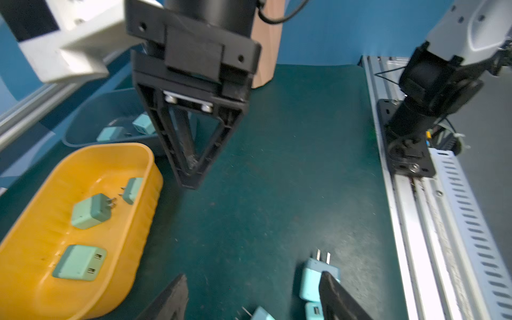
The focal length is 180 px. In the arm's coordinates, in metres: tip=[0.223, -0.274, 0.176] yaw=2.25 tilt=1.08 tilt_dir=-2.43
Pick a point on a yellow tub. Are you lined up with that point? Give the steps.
Yellow tub: at (98, 168)
Spot straight below the gripper: (262, 291)
Gap right in the picture ≈ -0.291 m
Gap up in the picture ≈ 0.179 m
Picture right, in the arm's axes = (cos(yaw), sin(yaw)) = (cos(2.25), sin(2.25)) = (-0.628, 0.778)
Picture up, in the arm's axes = (-sin(yaw), cos(yaw)) = (-0.778, -0.628)
Move = gap right × picture right + gap up × picture up = -0.291 × (-0.628, 0.778) + 0.179 × (-0.778, -0.628) = (0.043, -0.339) m
Target = tip + move = (0.223, -0.274) + (0.043, -0.339) = (0.266, -0.613) m
Distance to move = √(0.043² + (-0.339)²) = 0.342 m
Lined up (within 0.02 m)? 0.342 ≥ 0.02, so no
